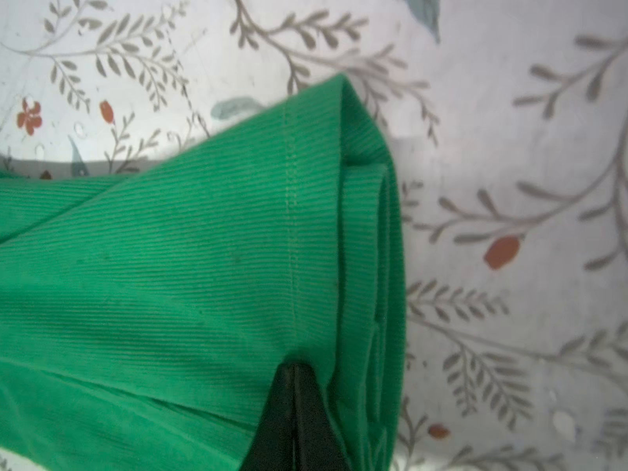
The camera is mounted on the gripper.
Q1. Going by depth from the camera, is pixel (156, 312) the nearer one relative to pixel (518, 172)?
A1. No

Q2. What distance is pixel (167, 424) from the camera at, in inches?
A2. 4.4 inches

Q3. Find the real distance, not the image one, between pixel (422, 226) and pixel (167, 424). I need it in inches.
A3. 5.1 inches

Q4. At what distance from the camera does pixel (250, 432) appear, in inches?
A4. 4.1 inches

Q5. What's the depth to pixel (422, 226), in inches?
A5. 3.5 inches

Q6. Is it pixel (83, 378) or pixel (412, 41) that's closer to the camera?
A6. Pixel (412, 41)

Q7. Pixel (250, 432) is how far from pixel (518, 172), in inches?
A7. 5.0 inches

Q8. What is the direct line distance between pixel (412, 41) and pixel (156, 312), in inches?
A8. 5.1 inches

